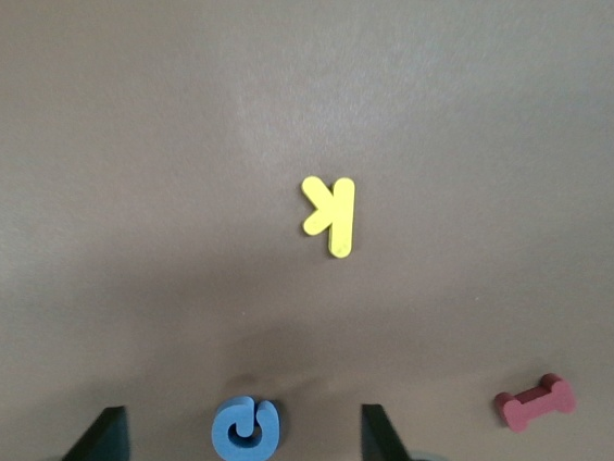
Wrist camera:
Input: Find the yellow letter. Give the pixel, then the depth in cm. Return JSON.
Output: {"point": [331, 213], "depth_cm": 18}
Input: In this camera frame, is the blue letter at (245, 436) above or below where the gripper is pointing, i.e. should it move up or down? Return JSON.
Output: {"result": "down"}
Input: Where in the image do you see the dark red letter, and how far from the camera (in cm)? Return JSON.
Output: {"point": [536, 401], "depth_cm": 19}
